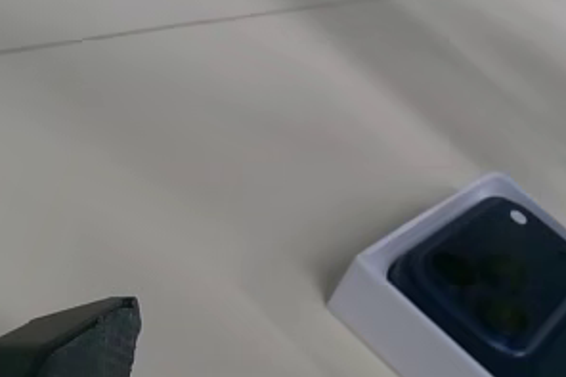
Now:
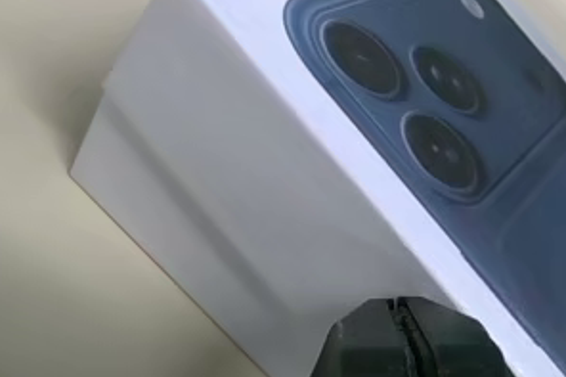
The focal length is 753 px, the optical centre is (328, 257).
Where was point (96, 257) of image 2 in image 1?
[306, 357]
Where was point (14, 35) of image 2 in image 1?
[231, 207]
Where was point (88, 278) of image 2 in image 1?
[304, 371]
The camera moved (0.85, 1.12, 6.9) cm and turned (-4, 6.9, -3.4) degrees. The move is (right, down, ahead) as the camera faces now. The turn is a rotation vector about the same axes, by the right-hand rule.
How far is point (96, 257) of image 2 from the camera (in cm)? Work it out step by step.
Same point in image 1: (306, 357)
Lens distortion: small
Corrected for the turn = (306, 357) rotated by (4, -6.9, 3.4) degrees = (211, 301)
Disparity in x = 211 − 96 = 115 px
Pixels from centre = 211 − 328 = -117 px
Depth = (focal length × move right − pixels from centre × move ahead) / disparity = (753 × 0.85 − (-117) × 6.9) / 115 = (640.05 − (-807.3)) / 115 = 1447.35 / 115 = 12.6 cm
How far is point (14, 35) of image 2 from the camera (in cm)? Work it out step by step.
Same point in image 1: (231, 207)
Lens distortion: small
Corrected for the turn = (231, 207) rotated by (4, -6.9, 3.4) degrees = (141, 143)
Disparity in x = 141 − 14 = 127 px
Pixels from centre = 141 − 328 = -187 px
Depth = (focal length × move right − pixels from centre × move ahead) / disparity = (753 × 0.85 − (-187) × 6.9) / 127 = (640.05 − (-1290.3)) / 127 = 1930.35 / 127 = 15.2 cm
